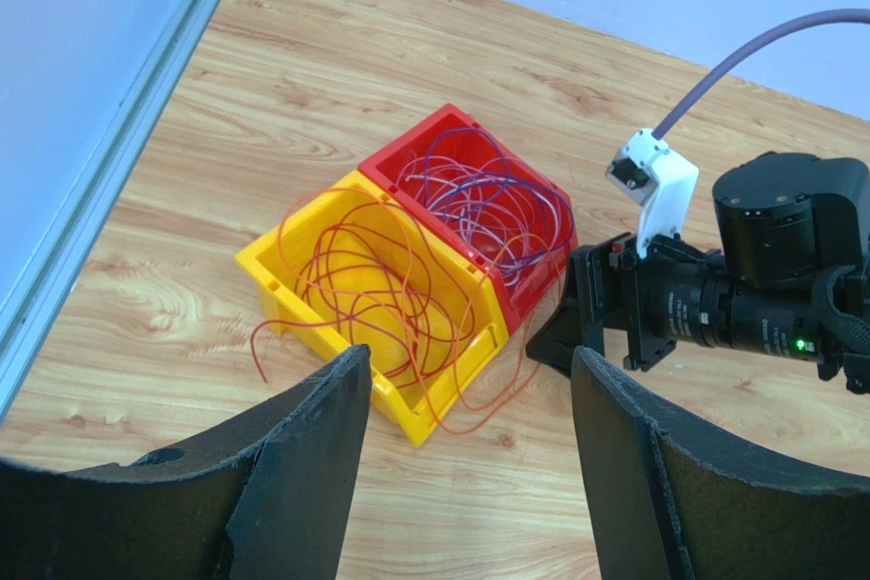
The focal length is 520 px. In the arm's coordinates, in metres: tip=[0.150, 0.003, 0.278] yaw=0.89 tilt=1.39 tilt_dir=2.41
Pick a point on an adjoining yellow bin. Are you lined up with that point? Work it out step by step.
Adjoining yellow bin: pixel (296, 303)
Going straight down, the gripper lands at: (373, 497)
Offset right in the image ~ -0.070 m
Offset up in the image ~ 0.108 m
Image right, in the arm's axes = (cos(yaw), sin(yaw)) = (cos(0.89), sin(0.89)) = (0.629, 0.777)
Image up, in the arm's axes = (-sin(yaw), cos(yaw)) = (-0.777, 0.629)
Move = offset right * image right + offset up * image up = -0.070 * (0.629, 0.777) + 0.108 * (-0.777, 0.629) = (-0.128, 0.014) m
Goal = tip + move = (0.150, 0.003) + (-0.128, 0.014) = (0.022, 0.017) m
Distance to move = sqrt((-0.128)**2 + 0.014**2) = 0.129 m
Lined up (within 0.02 m)? 0.129 >= 0.02, so no
